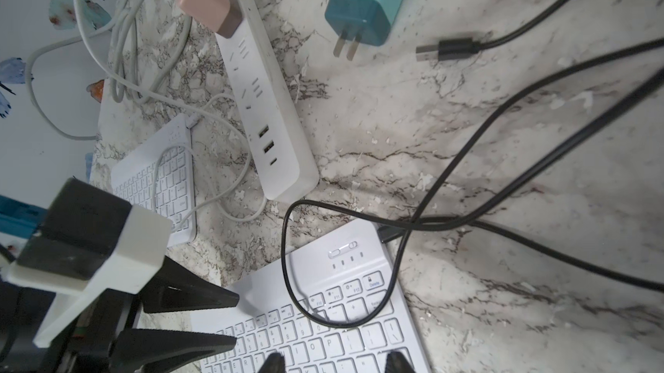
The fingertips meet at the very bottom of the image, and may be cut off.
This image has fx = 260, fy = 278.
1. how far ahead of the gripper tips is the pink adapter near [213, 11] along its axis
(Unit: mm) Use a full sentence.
The gripper's remaining advance to be level with the pink adapter near [213, 11] is 196 mm.
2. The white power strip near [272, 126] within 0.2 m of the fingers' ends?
yes
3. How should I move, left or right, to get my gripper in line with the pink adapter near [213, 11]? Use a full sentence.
To line up with the pink adapter near [213, 11], the gripper must shift left.
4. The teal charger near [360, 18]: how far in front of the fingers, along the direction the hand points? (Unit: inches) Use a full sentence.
Along the gripper's pointing direction, the teal charger near [360, 18] lies ahead of the fingertips by 5.3 in.
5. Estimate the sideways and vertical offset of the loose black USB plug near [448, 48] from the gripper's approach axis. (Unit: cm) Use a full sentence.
The alignment correction needed for the loose black USB plug near [448, 48] in the gripper's own frame is 6.8 cm right and 10.5 cm up.
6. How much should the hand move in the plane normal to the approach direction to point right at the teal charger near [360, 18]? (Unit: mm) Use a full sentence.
To center the teal charger near [360, 18] on the tool axis, the gripper moves 19 mm right and 123 mm up.
